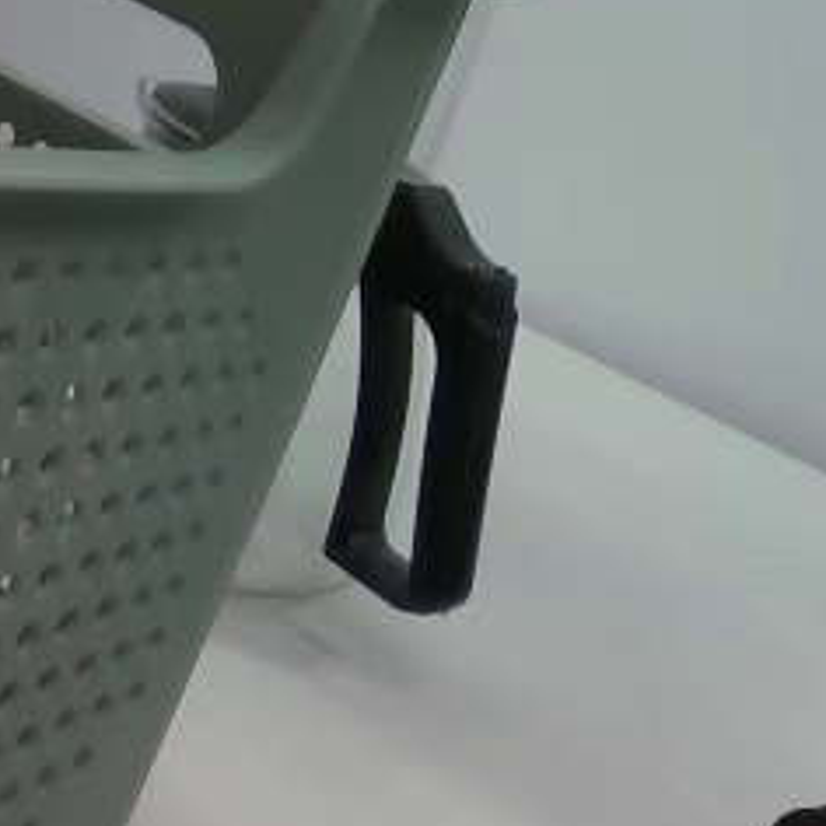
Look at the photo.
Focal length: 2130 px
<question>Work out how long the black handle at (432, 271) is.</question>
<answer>about 10.7 centimetres</answer>
